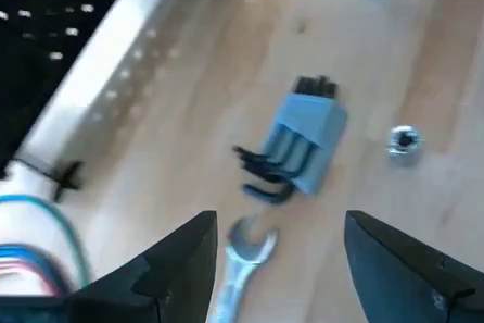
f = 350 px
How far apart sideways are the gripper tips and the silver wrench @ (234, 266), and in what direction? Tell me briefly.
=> Something like 22 millimeters left.
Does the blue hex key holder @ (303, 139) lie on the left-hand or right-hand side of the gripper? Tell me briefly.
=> Should be right.
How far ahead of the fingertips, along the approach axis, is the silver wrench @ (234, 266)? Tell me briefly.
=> Roughly 77 millimeters.
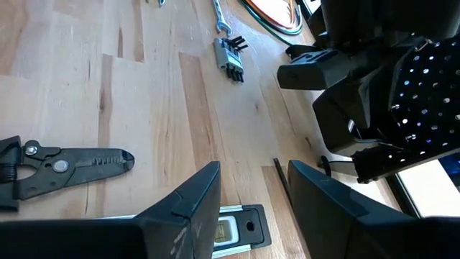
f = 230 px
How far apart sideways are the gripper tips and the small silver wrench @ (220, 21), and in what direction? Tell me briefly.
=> Something like 34 millimeters left.
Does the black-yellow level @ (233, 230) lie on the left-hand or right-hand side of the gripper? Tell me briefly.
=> Should be left.
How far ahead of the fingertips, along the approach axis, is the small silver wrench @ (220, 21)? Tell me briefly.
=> Roughly 330 millimeters.
